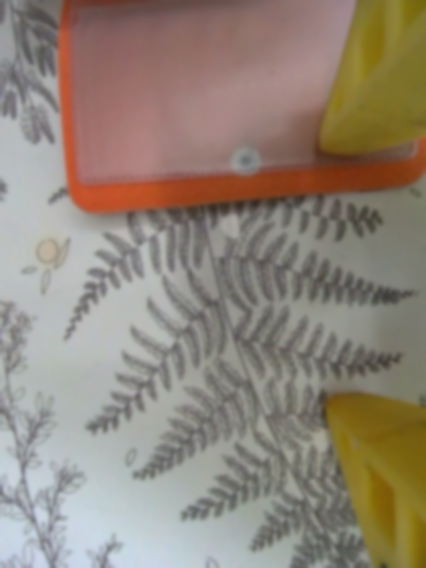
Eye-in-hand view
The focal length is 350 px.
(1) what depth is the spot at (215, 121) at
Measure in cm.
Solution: ~9.9 centimetres.
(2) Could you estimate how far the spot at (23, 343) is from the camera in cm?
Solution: ~10.8 centimetres.
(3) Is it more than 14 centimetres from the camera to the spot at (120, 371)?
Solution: No.
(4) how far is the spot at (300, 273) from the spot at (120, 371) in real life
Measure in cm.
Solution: ~6.1 centimetres.
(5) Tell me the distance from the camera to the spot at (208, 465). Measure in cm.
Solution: ~10.0 centimetres.
